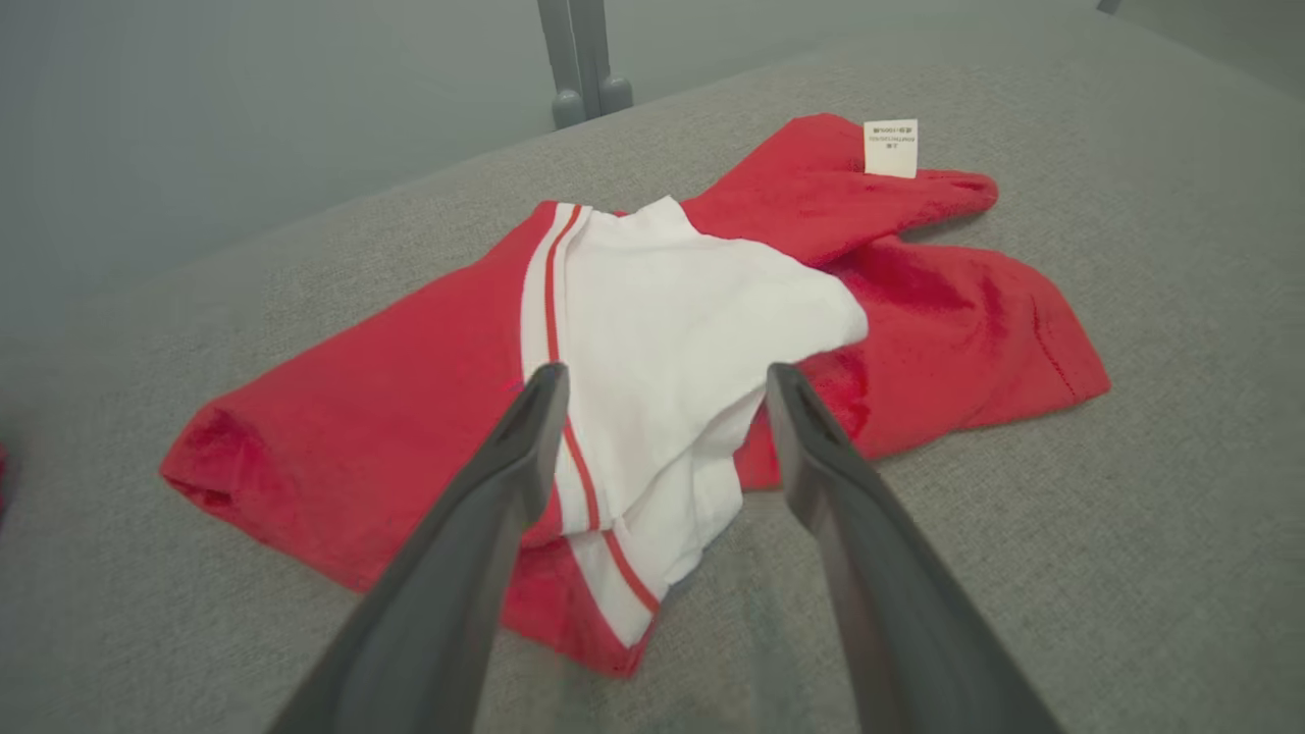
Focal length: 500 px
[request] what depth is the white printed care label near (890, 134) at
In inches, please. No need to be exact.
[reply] 9 inches
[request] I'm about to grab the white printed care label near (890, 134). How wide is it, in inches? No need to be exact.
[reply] 1 inch
